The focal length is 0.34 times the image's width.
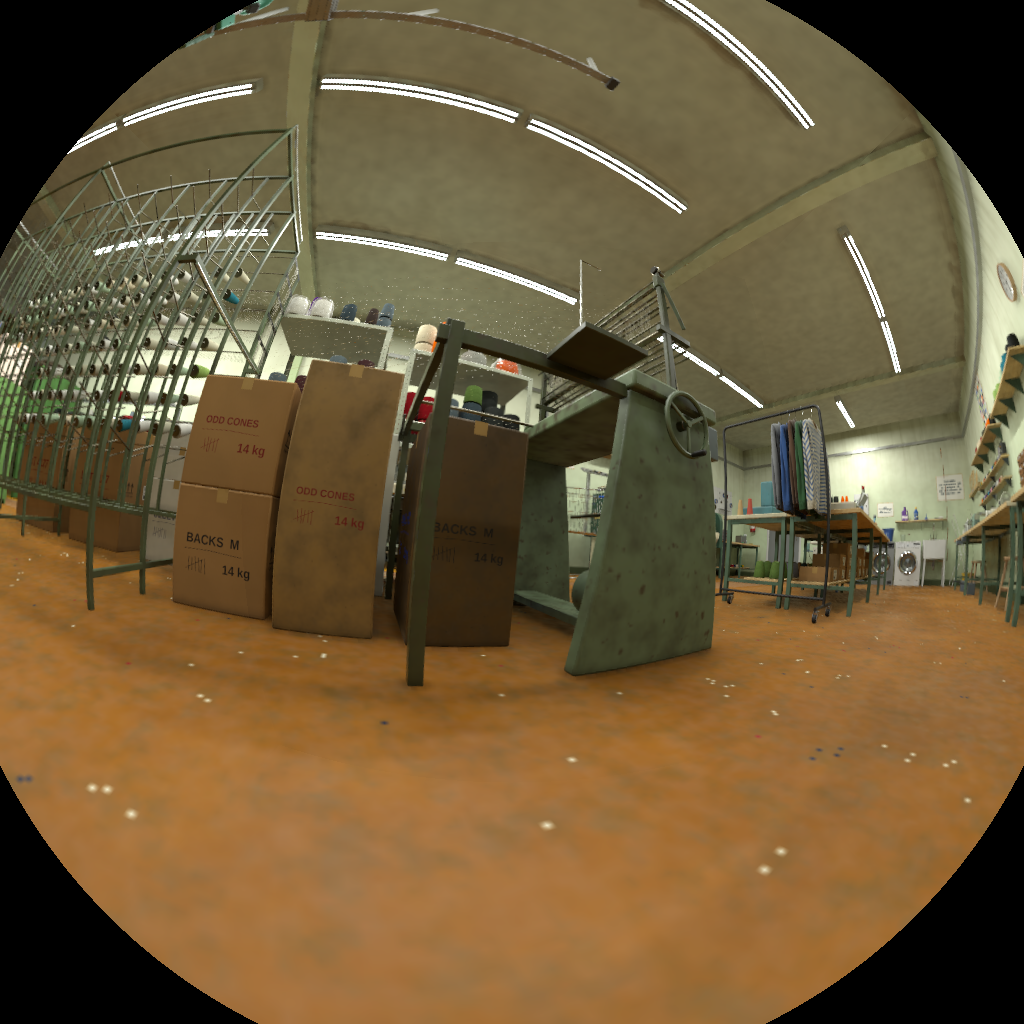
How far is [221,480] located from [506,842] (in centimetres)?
132.3

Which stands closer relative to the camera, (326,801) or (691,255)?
(326,801)

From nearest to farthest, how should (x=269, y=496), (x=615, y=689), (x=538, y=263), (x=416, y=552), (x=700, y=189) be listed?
(x=416, y=552) → (x=615, y=689) → (x=269, y=496) → (x=700, y=189) → (x=538, y=263)

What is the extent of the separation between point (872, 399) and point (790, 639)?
641.8cm

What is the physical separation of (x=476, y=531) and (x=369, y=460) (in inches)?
17.33

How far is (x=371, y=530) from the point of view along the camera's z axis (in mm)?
1077

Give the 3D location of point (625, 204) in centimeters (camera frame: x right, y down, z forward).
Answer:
(102.3, -277.0, 210.4)

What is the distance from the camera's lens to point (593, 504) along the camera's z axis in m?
5.08

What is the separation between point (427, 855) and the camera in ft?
0.81

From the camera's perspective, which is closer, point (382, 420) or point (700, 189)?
point (382, 420)

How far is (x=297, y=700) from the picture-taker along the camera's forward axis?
1.779 ft

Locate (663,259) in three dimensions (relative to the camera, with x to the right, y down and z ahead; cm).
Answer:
(159.5, -265.9, 269.7)

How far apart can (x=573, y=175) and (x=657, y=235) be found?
3.432 ft

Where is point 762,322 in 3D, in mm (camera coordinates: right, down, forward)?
(3248, -2457, 3153)

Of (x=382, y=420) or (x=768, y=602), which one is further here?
(x=768, y=602)

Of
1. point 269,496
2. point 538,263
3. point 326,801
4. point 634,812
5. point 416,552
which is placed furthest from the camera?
point 538,263

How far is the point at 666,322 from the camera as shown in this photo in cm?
121.8

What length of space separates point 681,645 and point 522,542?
3.921 feet

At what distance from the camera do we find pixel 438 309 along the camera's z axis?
4.08 m

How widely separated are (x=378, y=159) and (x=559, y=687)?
380.8 cm

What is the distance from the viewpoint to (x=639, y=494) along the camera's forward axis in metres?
1.05

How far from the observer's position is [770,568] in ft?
8.46

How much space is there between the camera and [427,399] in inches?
90.76
